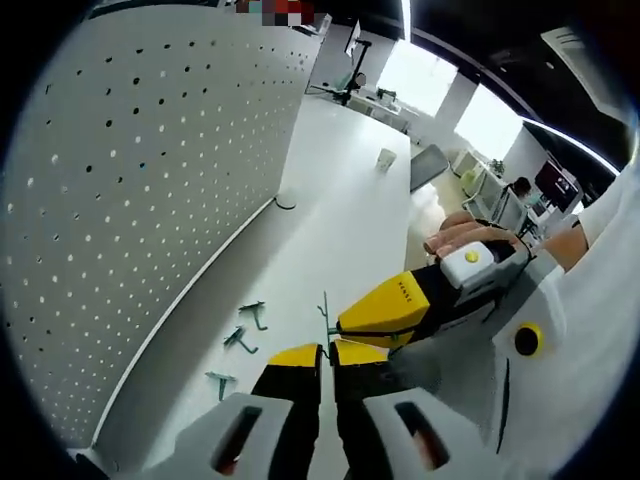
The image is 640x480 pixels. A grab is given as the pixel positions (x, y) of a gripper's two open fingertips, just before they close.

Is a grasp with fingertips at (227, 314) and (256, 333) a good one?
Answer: No

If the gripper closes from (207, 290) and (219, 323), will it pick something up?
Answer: No

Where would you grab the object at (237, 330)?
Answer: [[226, 326], [240, 341]]

